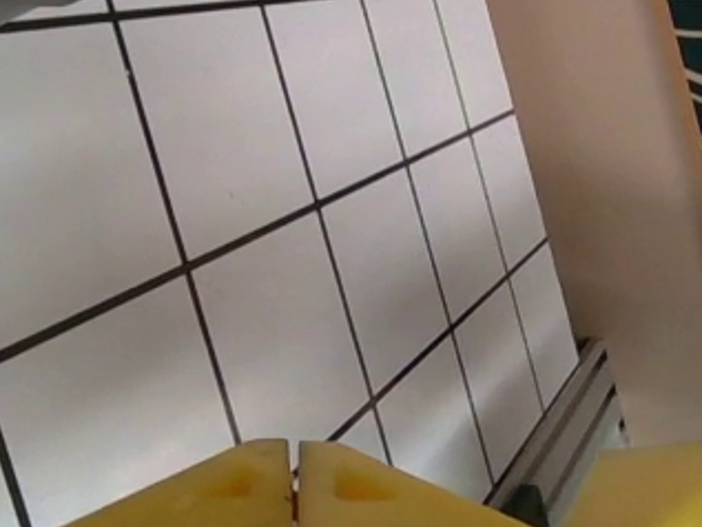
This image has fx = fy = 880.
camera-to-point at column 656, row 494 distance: 14 centimeters.
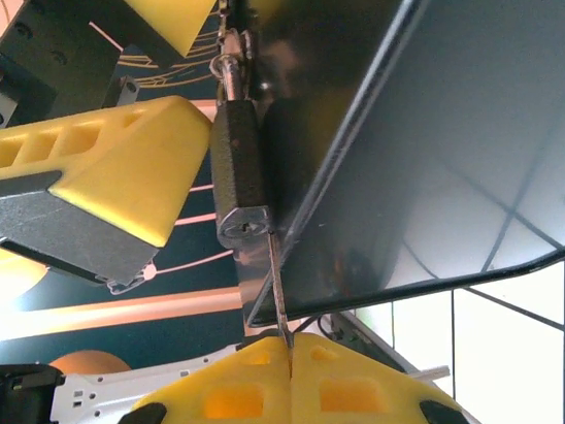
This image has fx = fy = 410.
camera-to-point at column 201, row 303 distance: 76 centimeters.
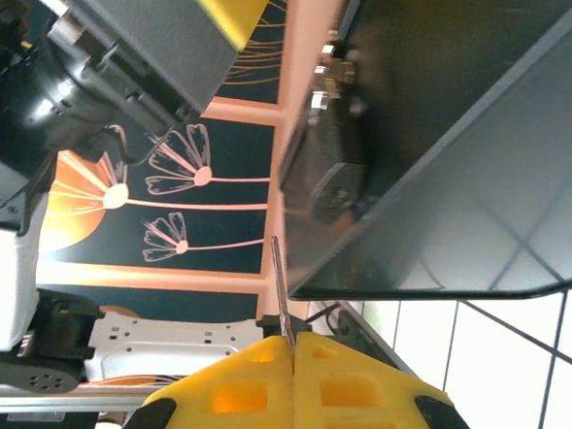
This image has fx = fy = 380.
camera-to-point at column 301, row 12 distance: 75 centimeters.
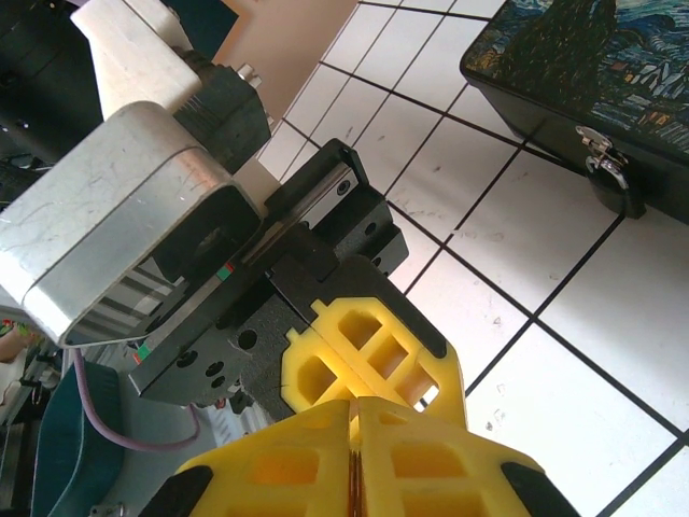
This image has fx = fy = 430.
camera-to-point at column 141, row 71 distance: 8 centimeters.
